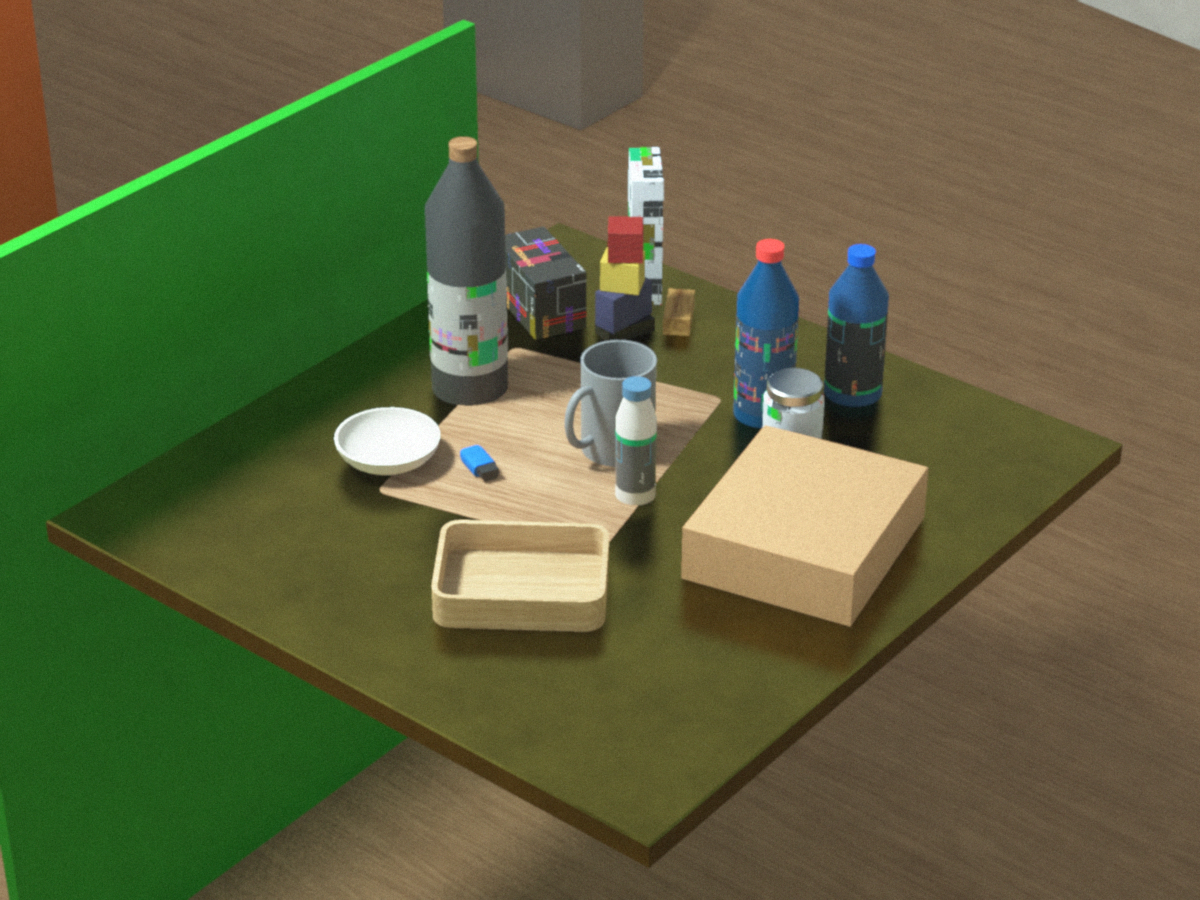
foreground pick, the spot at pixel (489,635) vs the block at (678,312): spot at pixel (489,635)
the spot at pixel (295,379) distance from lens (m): 3.08
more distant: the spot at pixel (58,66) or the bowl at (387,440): spot at pixel (58,66)
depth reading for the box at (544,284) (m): 3.12
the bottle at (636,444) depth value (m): 2.83
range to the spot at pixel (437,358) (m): 3.02
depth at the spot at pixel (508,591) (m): 2.74
